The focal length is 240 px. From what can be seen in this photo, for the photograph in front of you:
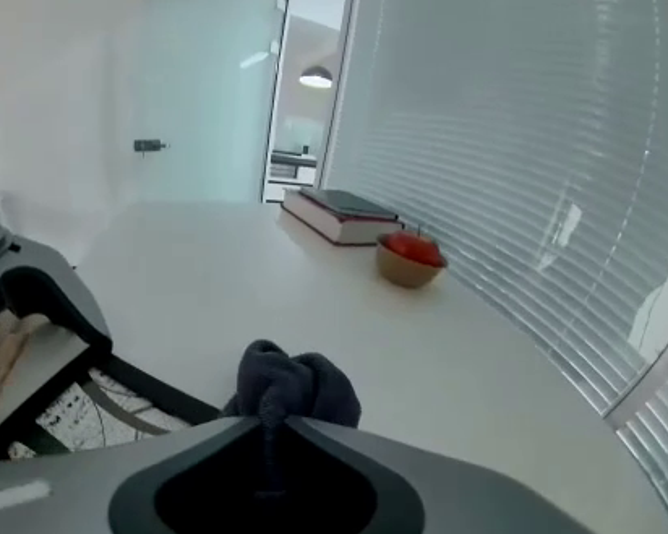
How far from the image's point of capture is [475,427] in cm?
17.6

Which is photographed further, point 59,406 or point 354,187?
point 354,187

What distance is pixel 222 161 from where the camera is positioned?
163.8cm

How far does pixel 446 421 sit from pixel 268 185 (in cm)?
219.8

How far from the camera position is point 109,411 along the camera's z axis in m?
0.09

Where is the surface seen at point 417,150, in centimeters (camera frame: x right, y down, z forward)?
(22.4, -30.5, 63.1)

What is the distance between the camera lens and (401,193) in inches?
27.07

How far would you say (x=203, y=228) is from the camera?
41.5 centimetres

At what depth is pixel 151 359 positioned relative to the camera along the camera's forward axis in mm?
144

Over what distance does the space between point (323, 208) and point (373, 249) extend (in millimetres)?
130

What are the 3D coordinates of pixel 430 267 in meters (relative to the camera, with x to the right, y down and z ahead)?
(0.137, -0.002, 0.350)

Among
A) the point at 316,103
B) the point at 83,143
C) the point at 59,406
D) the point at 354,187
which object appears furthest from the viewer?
the point at 316,103

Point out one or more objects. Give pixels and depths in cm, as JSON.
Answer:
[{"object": "dark cloth", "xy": [292, 382], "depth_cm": 10.5}]

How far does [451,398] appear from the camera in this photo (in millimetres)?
201

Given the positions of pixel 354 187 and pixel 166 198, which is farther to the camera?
pixel 166 198

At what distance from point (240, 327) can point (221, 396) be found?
7.8 centimetres

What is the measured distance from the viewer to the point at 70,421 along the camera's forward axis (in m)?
0.07

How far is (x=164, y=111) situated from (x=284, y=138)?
3.771 feet
